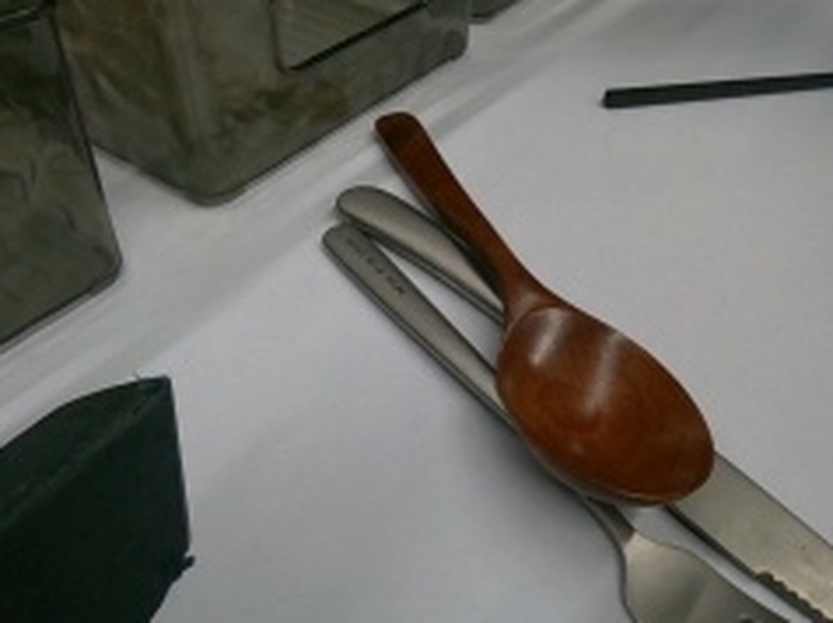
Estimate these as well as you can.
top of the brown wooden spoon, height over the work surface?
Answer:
roughly 2.3cm
